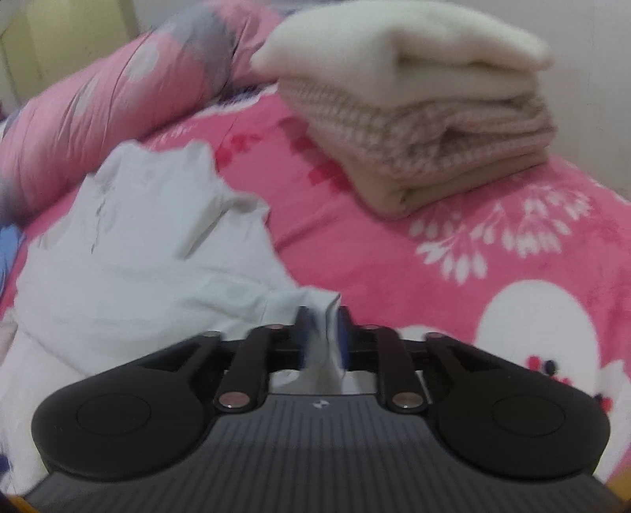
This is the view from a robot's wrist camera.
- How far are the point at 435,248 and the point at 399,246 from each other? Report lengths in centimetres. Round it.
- 3 centimetres
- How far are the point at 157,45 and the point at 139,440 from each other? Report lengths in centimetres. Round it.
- 72 centimetres
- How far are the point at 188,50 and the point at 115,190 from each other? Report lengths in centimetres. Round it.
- 36 centimetres
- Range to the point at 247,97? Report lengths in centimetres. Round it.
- 62 centimetres
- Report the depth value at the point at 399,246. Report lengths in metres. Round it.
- 0.21 metres
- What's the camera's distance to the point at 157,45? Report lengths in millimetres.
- 460 millimetres
